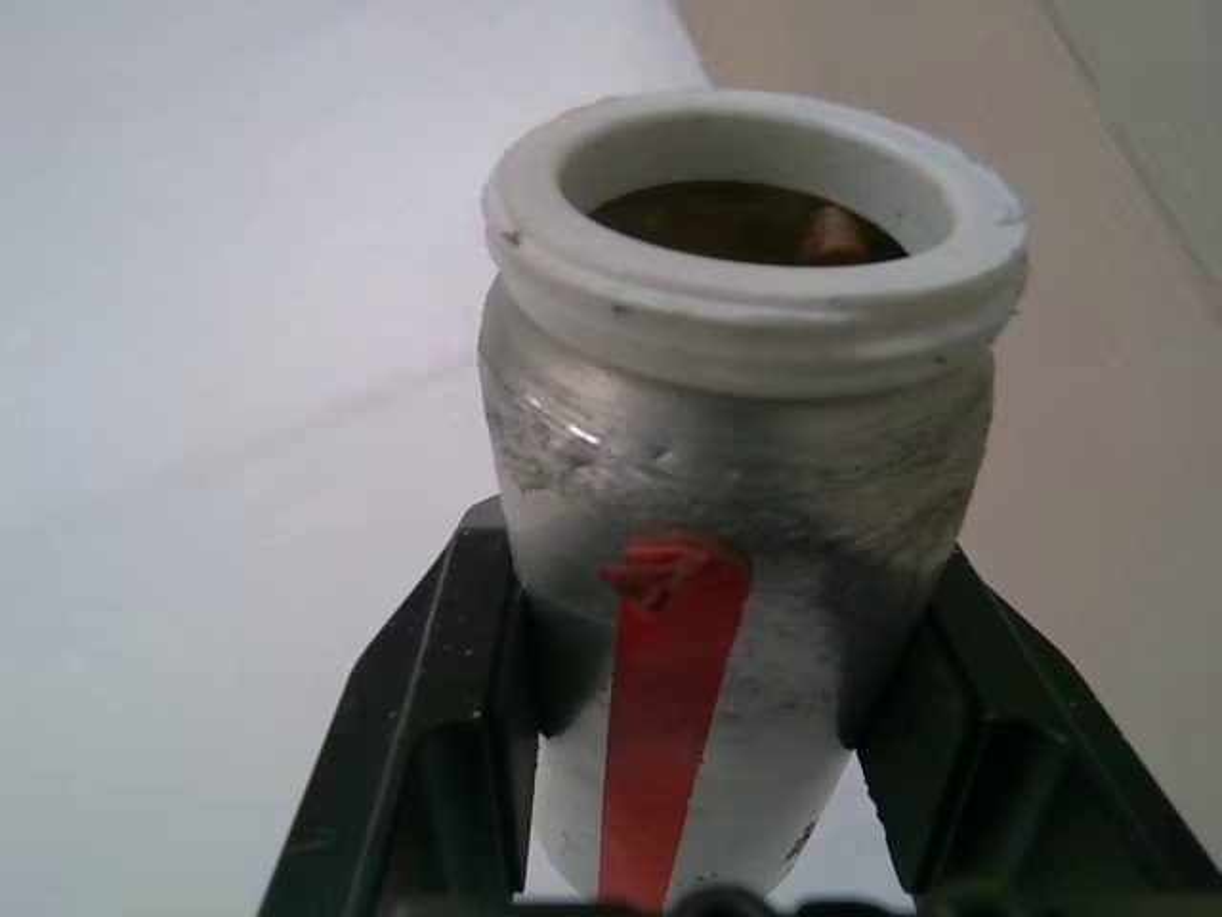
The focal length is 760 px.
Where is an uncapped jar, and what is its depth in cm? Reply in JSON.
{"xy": [734, 478], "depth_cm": 5.5}
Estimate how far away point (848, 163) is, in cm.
6.3
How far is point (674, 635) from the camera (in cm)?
6.2
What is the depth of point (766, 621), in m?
0.061
